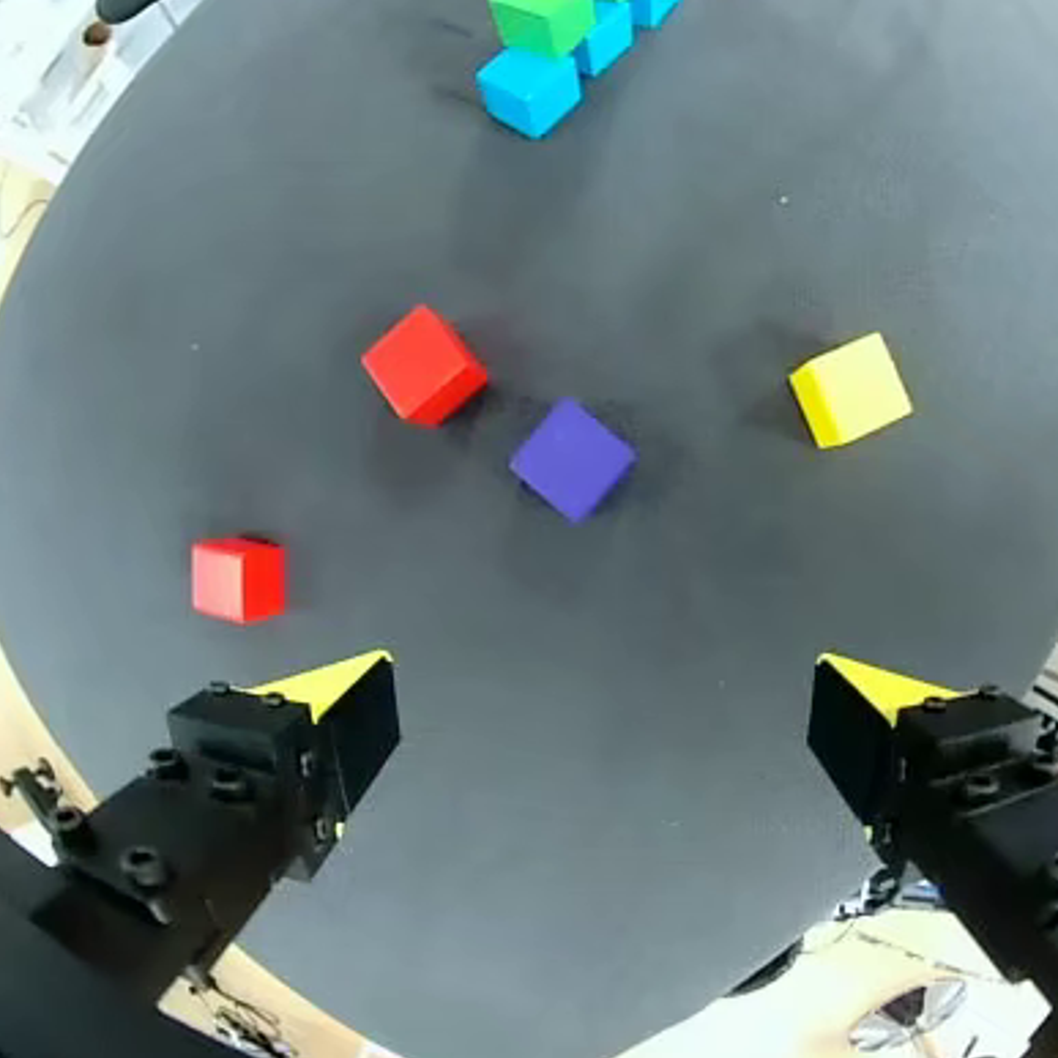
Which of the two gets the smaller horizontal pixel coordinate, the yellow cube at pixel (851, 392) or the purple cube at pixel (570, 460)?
the purple cube
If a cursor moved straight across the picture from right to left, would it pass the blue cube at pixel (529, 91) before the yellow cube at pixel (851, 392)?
no
